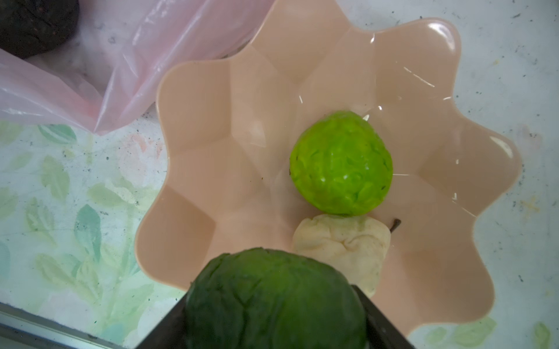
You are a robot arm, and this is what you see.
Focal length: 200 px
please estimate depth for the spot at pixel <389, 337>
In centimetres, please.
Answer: ~6.1 cm
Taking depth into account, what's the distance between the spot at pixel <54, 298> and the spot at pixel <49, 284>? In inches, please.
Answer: ~0.5 in
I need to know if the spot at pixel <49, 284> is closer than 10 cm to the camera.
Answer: no
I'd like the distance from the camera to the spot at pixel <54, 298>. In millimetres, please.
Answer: ~177 mm
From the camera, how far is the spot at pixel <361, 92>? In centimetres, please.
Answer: ~16.3 cm
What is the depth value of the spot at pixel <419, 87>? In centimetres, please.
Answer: ~14.8 cm
